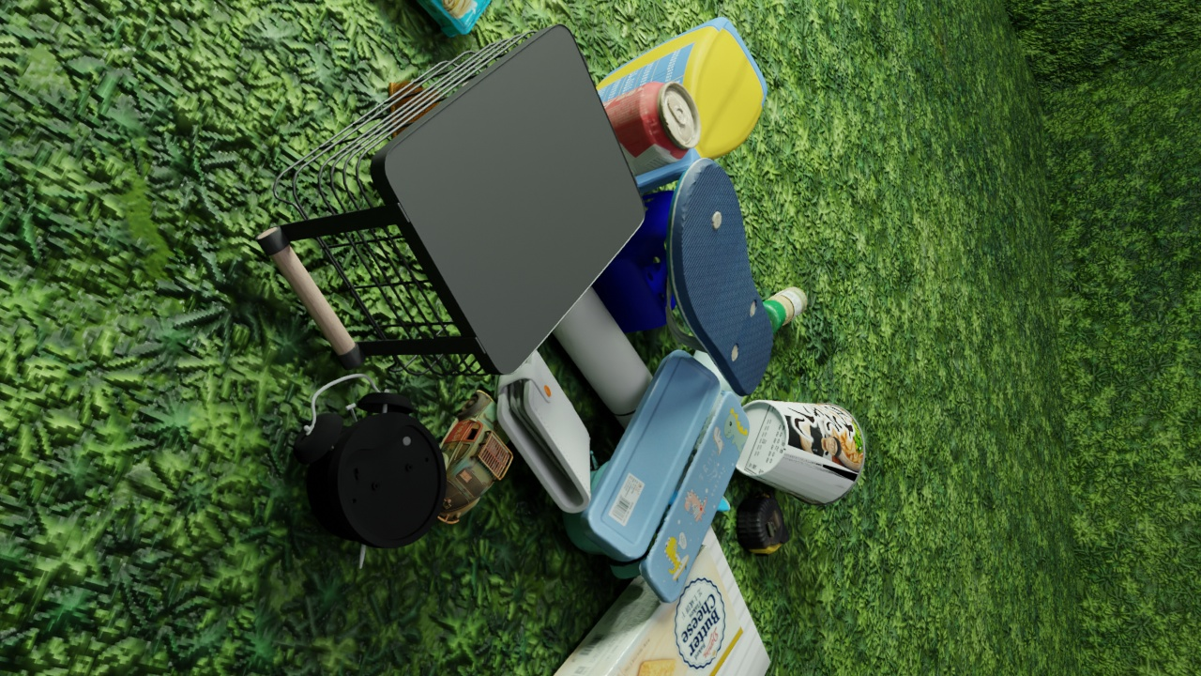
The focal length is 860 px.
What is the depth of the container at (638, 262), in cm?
83.2
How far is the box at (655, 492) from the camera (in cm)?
76.5
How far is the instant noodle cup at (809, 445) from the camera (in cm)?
99.4
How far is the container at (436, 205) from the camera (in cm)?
60.7
